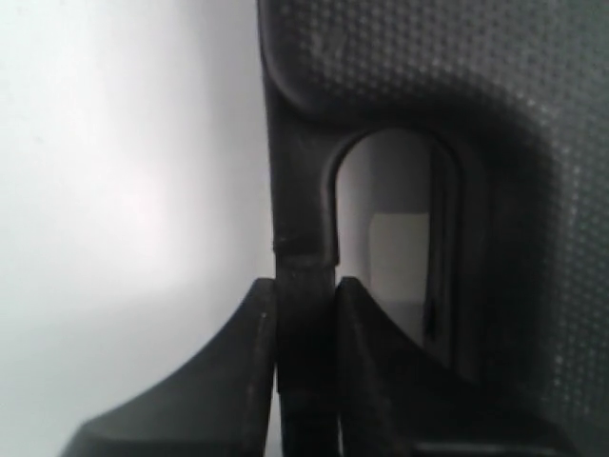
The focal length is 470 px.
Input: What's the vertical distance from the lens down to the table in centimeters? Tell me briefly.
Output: It's 13.5 centimeters up.
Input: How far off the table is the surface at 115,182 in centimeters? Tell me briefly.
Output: Its height is 0.0 centimeters.
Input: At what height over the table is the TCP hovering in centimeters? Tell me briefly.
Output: The tips are 2.7 centimeters up.
